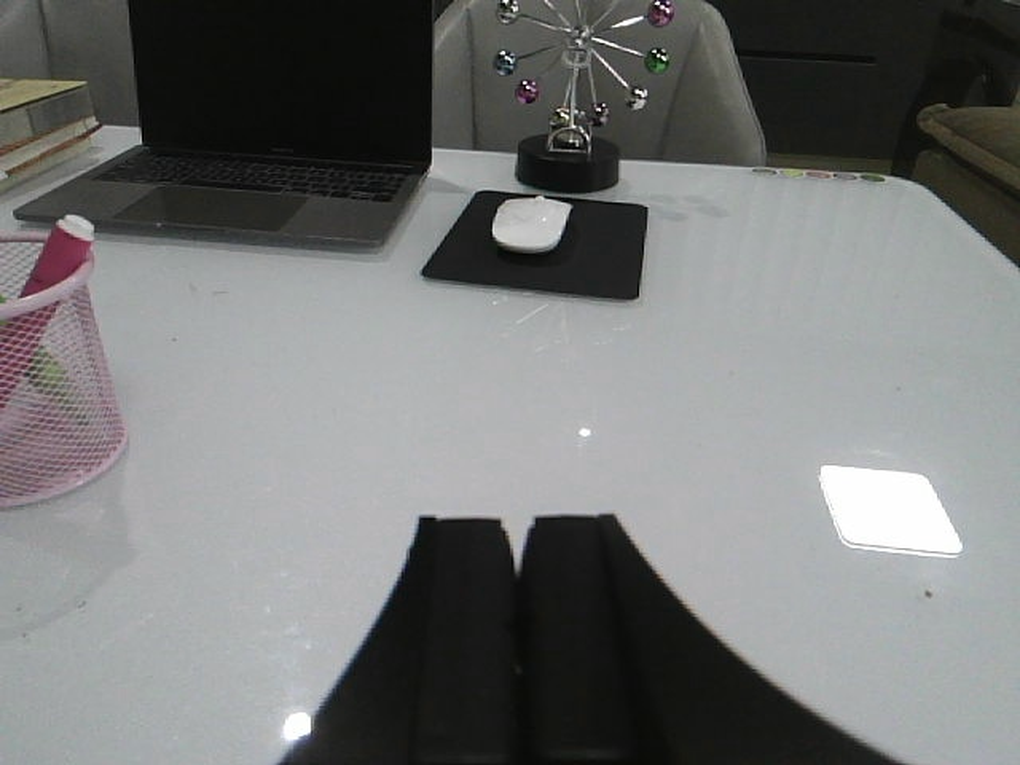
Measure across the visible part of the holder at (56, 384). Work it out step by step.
Physical span ≈ 12.7 cm
Opposite edges: (63, 217), (63, 493)
Span in the image = 493 - 217 = 276 px
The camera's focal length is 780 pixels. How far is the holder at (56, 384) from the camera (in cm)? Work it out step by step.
Depth = focal length · physical span / span in the image = 780 · 12.7 / 276 = 35.9 cm
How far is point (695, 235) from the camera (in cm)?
68.5
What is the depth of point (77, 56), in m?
1.138
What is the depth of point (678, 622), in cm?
8.6
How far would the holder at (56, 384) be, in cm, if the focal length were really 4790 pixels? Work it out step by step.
Depth = focal length · physical span / span in the image = 4790 · 12.7 / 276 = 220.4 cm
